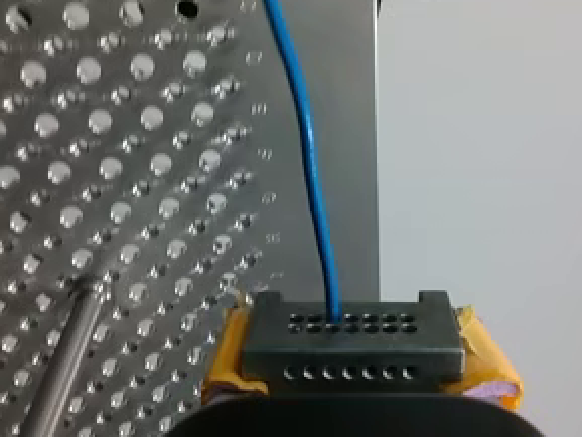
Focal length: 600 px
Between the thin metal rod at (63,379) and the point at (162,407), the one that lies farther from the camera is the point at (162,407).
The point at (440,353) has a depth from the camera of 0.105 meters.
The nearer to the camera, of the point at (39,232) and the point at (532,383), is the point at (39,232).
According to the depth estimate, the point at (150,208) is 0.268 meters from the camera.
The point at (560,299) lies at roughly 1.100 meters from the camera.
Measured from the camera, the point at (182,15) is 0.238 meters away.
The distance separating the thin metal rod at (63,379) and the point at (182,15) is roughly 0.141 meters.
